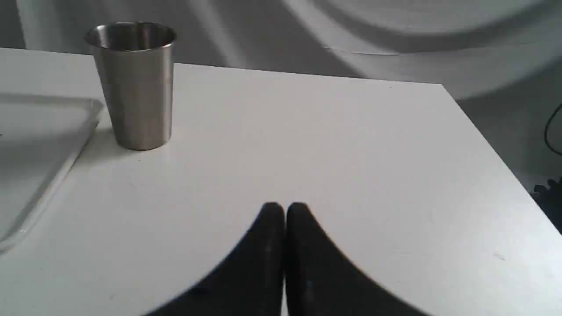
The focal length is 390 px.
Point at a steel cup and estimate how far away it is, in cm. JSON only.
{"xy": [133, 85], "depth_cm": 39.4}
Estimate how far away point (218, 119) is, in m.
0.52
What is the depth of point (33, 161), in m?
0.40
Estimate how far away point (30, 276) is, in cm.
29.0
